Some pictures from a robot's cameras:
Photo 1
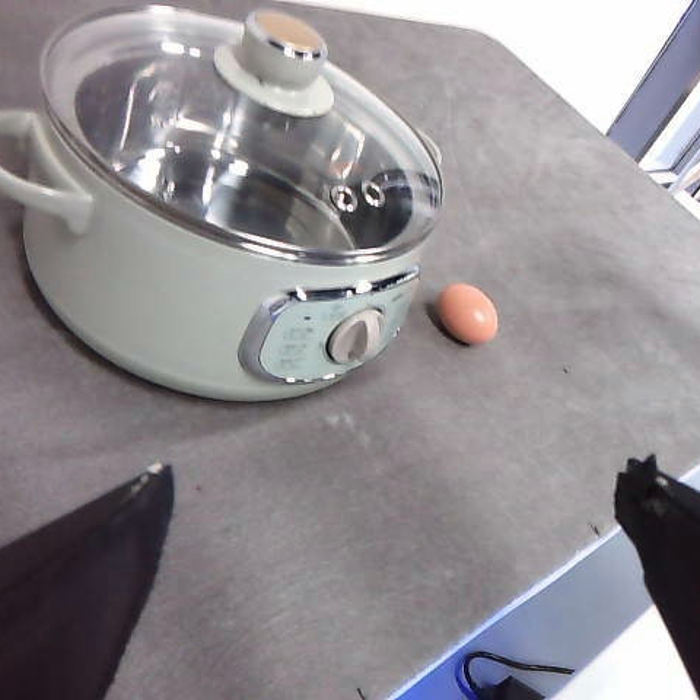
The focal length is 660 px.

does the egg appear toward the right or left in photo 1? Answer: right
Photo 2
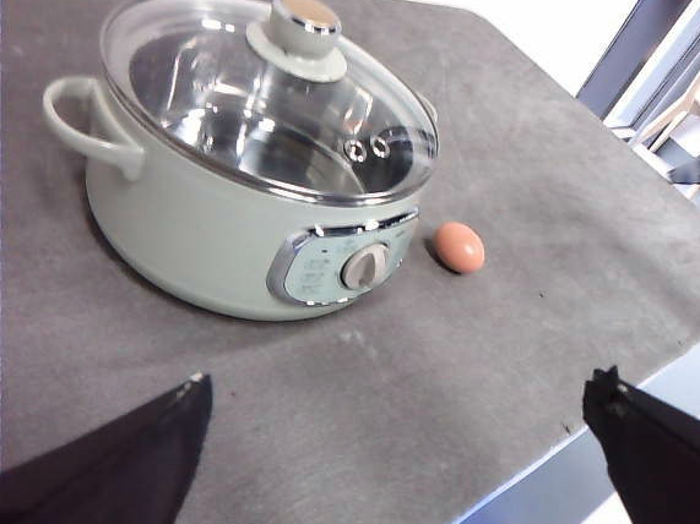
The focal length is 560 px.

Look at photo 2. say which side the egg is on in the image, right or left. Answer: right
